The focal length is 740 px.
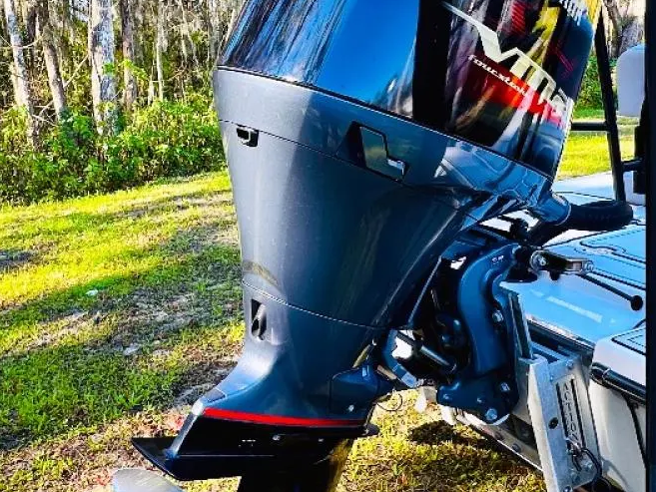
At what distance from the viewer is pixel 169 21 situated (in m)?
11.6

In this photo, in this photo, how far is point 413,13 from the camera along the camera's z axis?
1299mm

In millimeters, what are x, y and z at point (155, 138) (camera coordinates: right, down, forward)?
(-1941, -1213, 8261)

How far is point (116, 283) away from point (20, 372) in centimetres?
122

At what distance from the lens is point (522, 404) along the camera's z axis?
1.58 meters

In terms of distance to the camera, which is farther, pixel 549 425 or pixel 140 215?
pixel 140 215

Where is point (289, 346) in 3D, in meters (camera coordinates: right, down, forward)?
(-0.07, 0.18, 1.33)

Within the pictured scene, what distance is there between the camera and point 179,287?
4420mm

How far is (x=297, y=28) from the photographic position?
1352 millimetres

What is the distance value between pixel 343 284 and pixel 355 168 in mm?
209

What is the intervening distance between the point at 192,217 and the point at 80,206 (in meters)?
1.43

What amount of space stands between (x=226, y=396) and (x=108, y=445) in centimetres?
166

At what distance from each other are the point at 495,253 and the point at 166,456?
2.32 ft

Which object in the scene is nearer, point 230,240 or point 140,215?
point 230,240

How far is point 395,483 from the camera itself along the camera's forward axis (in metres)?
2.47

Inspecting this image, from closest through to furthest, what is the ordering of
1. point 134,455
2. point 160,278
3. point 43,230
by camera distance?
point 134,455 < point 160,278 < point 43,230

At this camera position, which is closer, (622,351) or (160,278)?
(622,351)

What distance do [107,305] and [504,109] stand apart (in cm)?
326

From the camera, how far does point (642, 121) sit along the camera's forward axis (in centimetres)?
132

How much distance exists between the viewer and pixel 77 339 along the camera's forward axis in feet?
12.2

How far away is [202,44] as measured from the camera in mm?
12176

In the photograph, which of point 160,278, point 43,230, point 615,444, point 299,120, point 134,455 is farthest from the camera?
point 43,230

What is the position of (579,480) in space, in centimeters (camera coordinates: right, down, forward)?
(51, 48, 153)
